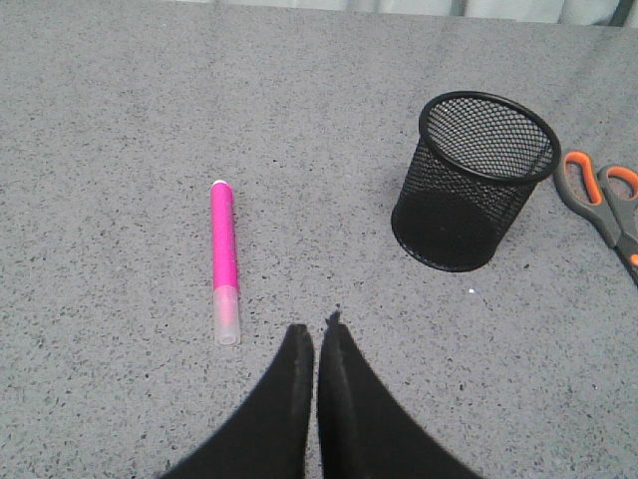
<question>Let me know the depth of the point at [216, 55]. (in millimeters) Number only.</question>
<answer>505</answer>
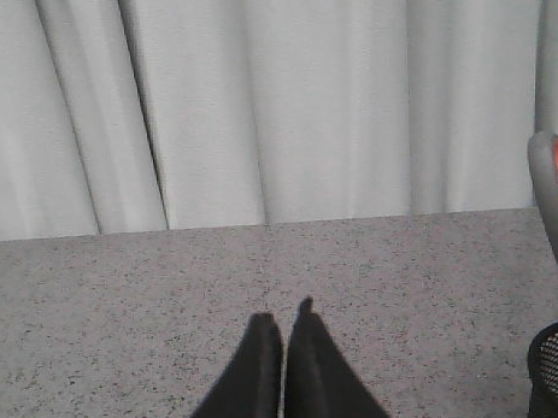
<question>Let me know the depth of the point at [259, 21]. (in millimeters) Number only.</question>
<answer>578</answer>
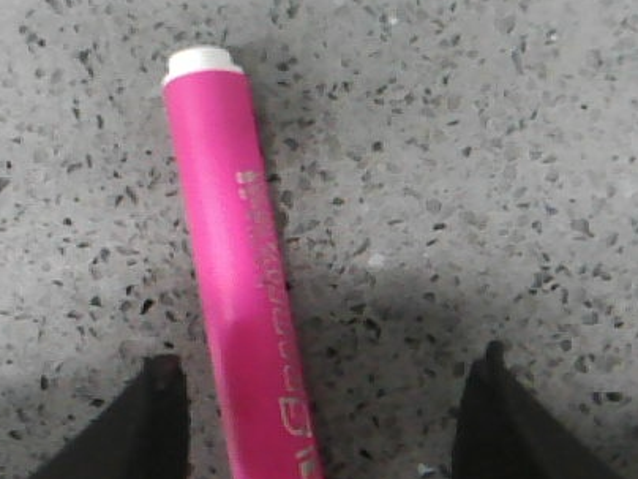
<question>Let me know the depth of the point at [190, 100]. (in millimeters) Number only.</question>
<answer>135</answer>
